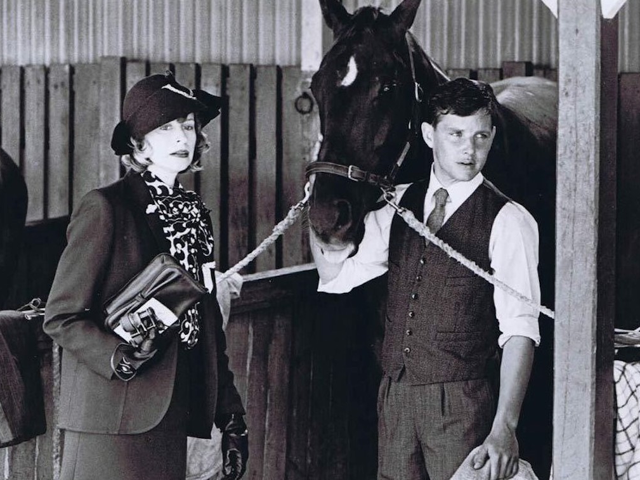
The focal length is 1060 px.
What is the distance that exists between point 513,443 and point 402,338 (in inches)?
18.3

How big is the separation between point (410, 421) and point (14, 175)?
3623mm

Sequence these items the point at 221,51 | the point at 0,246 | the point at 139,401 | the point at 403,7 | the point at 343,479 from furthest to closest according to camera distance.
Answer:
the point at 221,51, the point at 0,246, the point at 343,479, the point at 403,7, the point at 139,401

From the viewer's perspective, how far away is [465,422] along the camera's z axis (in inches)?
126

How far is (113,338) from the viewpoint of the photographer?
288 cm

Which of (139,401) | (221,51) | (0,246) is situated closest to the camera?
(139,401)

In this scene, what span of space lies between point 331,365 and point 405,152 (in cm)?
139

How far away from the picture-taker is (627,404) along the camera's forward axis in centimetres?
357

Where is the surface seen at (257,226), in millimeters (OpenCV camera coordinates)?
(-433, -92, 7284)

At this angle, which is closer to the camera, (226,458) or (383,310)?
(226,458)

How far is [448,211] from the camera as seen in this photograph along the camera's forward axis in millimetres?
3378

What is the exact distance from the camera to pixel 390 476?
131 inches

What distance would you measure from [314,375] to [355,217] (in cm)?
140

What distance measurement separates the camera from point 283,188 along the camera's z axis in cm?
723

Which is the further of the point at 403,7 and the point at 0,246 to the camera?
the point at 0,246

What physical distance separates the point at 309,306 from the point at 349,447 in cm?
71

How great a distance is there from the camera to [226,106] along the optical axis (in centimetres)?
735

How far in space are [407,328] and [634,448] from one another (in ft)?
2.97

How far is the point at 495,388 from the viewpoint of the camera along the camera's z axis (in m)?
3.51

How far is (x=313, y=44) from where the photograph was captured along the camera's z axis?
21.4 ft

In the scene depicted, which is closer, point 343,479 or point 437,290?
point 437,290

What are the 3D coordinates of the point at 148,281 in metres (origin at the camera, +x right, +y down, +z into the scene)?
(-0.47, 0.11, 2.88)

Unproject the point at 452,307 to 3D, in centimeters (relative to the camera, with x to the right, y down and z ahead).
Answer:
(41, 21, 327)
